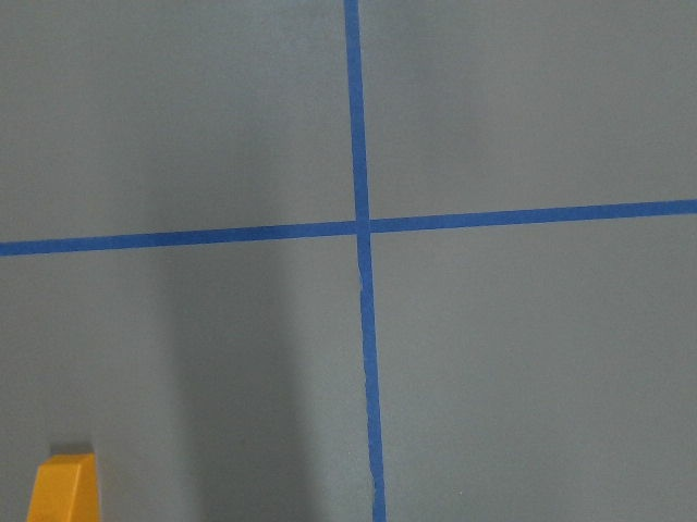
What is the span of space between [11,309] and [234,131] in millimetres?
212

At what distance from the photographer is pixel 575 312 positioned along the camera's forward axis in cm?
36.5

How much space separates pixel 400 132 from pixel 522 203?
4.00 inches

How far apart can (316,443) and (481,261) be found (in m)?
0.180

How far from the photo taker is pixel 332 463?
1.221 feet

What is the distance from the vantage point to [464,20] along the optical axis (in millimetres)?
358

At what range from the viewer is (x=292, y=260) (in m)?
0.367

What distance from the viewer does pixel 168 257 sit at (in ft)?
1.210

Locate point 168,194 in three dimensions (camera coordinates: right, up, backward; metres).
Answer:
(-0.132, 0.048, -0.367)

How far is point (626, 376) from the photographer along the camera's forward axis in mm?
366

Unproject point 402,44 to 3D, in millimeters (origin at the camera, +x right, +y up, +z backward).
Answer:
(37, 154, -359)

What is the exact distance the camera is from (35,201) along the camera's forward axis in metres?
0.369

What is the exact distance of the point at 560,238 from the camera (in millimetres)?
363

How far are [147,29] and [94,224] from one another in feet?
0.480

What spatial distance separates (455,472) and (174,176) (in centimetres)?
29.9

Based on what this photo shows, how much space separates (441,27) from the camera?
1.175ft

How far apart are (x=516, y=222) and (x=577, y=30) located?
14.2 centimetres

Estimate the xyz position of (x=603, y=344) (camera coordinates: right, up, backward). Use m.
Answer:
(0.184, -0.062, -0.365)
